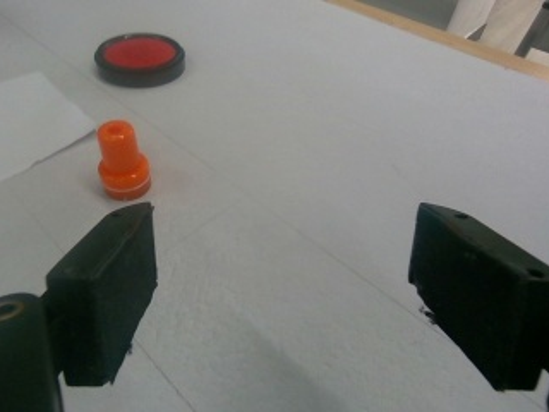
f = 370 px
Where in the image can you see a small orange stamp? (122,160)
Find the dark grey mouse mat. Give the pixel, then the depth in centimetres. I can't see the dark grey mouse mat here.
